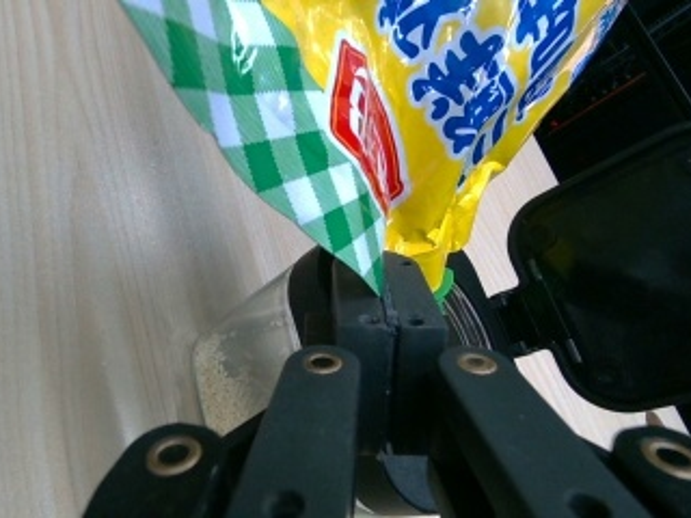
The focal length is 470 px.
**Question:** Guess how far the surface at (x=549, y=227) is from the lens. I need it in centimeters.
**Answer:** 16.1

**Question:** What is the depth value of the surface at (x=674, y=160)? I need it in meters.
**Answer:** 0.139

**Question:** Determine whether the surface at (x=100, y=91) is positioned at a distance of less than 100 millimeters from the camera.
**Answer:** no

